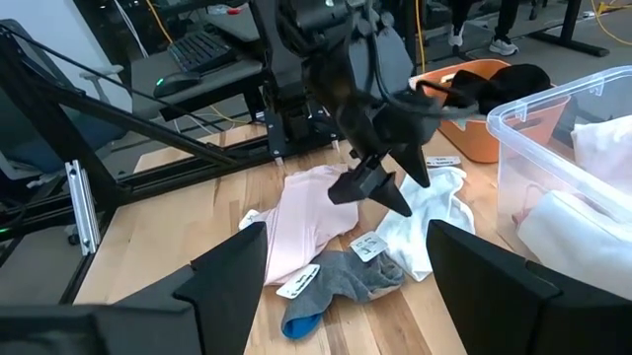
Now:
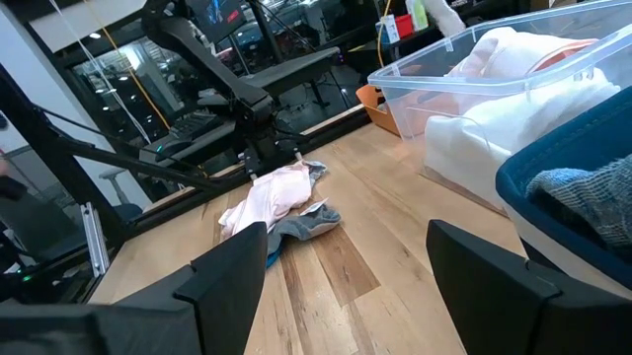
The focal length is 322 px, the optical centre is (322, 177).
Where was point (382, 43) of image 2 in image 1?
out of view
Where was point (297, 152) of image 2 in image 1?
[335, 139]
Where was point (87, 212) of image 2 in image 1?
[73, 172]
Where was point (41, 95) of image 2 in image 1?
out of view
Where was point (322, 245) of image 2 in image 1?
[377, 313]
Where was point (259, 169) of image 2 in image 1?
[286, 151]
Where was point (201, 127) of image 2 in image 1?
[211, 60]
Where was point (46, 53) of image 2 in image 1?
out of view
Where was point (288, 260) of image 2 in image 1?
[335, 327]
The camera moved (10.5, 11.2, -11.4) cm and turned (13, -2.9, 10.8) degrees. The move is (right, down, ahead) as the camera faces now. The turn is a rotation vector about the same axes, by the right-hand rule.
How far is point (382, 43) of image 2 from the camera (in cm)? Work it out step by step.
In image 1: out of view, so can't triangulate
Depth ~ 223.7 cm
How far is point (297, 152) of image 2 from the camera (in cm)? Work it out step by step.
In image 1: (335, 139)
Lens distortion: small
Corrected for the turn = (335, 139) rotated by (-13, 2.9, -10.8) degrees = (351, 209)
Parallax in y = 209 - 152 = 57 px
Pixels from centre = 209 - 177 = 32 px
Depth = (focal length * move down - pixels from centre * move ahead) / parallax = (322 * 11.2 - 32 * (-11.4)) / 57 = (3606.4 - (-364.8)) / 57 = 3971.2 / 57 = 69.7 cm
